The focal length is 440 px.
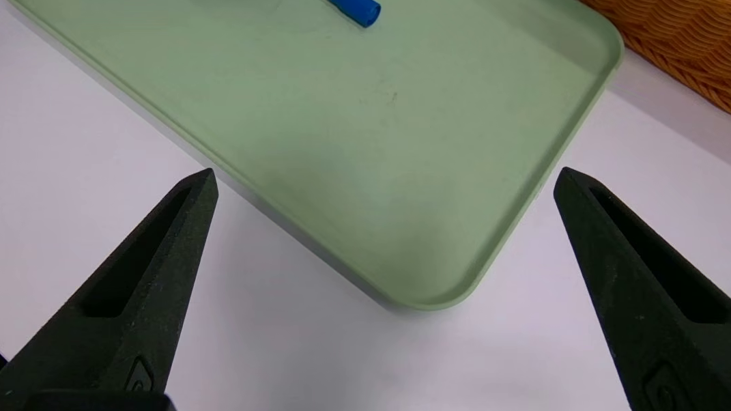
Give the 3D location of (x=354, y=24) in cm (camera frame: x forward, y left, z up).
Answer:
(31.7, 0.8, 13.1)

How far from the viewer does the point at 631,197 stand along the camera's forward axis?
29.0cm

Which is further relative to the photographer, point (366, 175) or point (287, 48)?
point (287, 48)

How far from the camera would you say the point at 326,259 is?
0.822 ft

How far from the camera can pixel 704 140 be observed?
0.314 metres

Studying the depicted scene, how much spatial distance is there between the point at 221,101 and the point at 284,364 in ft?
0.548

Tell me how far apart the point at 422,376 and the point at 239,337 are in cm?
9.9

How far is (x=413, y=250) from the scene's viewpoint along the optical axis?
0.847 feet

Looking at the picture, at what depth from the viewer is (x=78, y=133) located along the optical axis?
0.870 feet

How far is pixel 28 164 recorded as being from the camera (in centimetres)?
25.4

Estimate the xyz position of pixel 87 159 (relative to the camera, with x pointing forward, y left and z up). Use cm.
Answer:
(25.9, 16.9, 2.8)

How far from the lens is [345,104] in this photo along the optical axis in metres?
0.291

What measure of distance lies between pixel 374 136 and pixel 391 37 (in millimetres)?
83

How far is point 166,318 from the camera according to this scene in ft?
0.280

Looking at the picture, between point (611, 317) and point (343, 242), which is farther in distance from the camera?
point (343, 242)

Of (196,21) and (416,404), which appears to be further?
(196,21)

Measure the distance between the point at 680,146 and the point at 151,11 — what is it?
1.241 feet

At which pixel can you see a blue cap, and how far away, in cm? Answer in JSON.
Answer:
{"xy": [353, 2], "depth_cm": 30.7}
